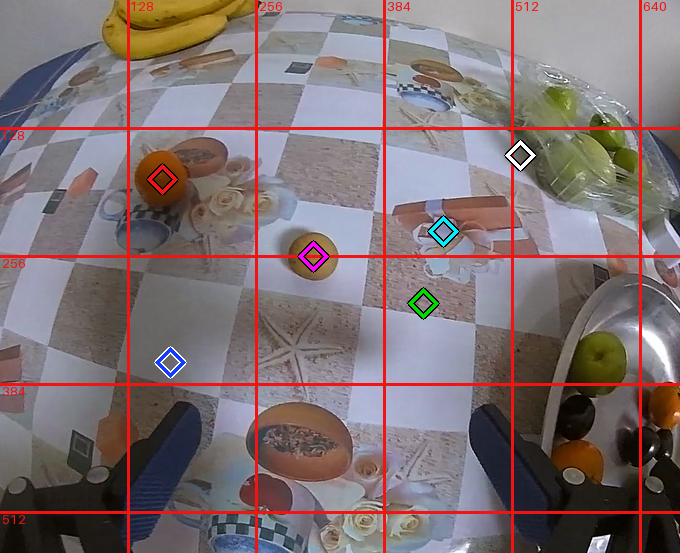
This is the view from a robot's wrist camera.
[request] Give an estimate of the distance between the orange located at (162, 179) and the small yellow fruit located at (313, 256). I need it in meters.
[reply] About 0.11 metres.
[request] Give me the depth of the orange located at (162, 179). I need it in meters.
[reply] The orange located at (162, 179) sits about 0.17 metres away.
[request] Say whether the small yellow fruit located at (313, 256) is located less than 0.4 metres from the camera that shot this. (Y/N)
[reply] Y
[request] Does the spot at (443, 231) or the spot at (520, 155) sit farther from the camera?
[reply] My answer is the spot at (520, 155).
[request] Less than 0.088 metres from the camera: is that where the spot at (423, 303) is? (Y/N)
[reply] N
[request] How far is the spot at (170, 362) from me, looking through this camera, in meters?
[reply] Maybe 0.16 metres.
